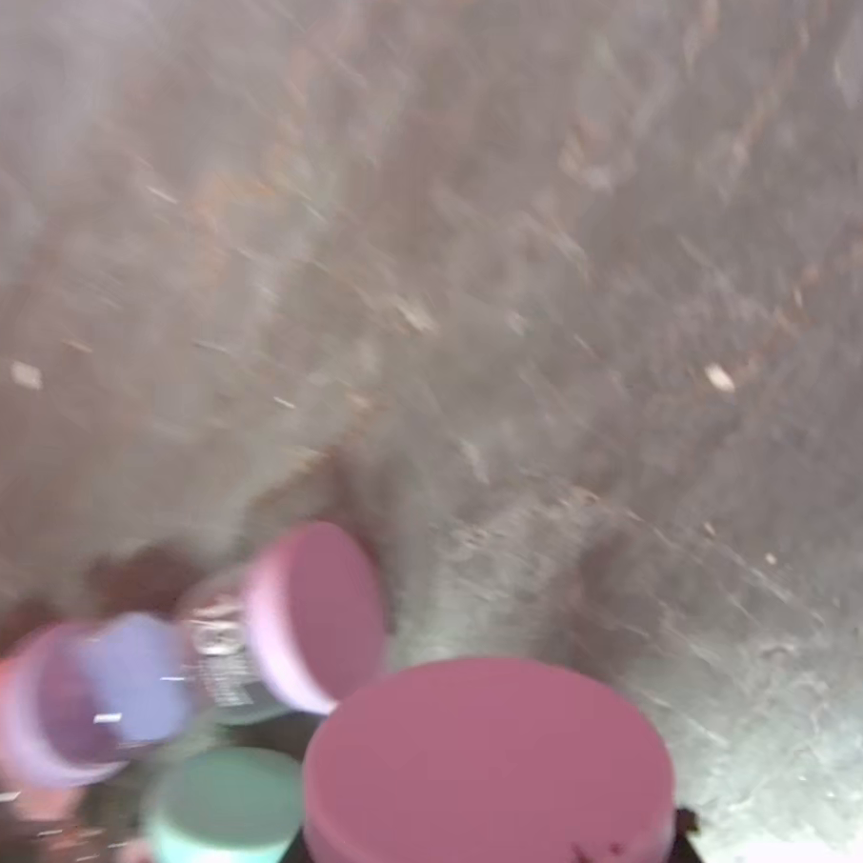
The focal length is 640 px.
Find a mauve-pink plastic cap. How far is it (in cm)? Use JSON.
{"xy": [485, 774], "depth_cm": 7.0}
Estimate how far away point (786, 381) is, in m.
0.145
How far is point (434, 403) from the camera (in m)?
0.176
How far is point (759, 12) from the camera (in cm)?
14.8
